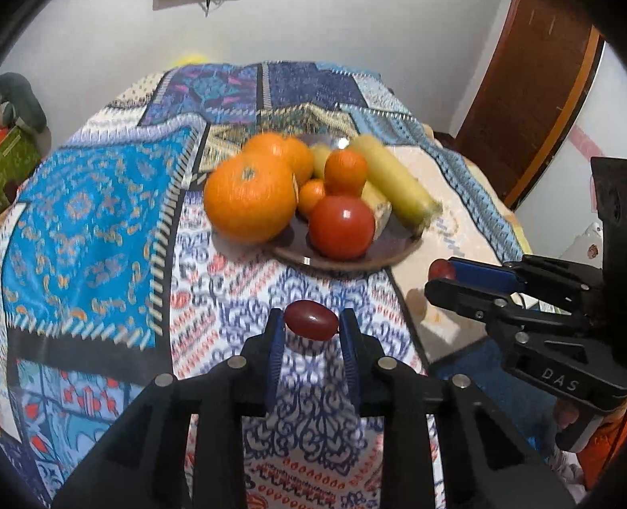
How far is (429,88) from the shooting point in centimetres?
136.9

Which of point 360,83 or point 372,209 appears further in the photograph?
point 360,83

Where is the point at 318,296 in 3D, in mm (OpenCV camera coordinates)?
(4, 30, 173)

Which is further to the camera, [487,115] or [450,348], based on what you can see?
[487,115]

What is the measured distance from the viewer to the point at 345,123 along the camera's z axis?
1.176ft

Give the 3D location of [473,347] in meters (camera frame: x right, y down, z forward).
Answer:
(0.132, 0.077, 0.162)

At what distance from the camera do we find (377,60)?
3.622 feet

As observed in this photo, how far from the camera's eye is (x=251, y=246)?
0.18m

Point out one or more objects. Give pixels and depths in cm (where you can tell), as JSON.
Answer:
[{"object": "glossy red tomato", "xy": [341, 228], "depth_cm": 16.1}, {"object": "dark round plate", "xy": [393, 258], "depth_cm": 18.2}, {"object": "brown door", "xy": [529, 100]}, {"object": "dark red grape", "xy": [311, 326], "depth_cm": 11.4}, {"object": "desk", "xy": [93, 220]}]

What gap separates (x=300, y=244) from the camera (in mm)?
186

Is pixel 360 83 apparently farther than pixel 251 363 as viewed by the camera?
Yes

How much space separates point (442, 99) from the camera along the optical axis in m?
1.48

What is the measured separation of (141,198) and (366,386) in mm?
248

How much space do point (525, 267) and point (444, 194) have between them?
18.6 centimetres

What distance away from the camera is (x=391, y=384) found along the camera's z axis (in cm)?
6.8

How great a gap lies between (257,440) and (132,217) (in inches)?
8.32

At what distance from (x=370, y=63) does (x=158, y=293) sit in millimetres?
1580

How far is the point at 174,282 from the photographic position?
154 mm
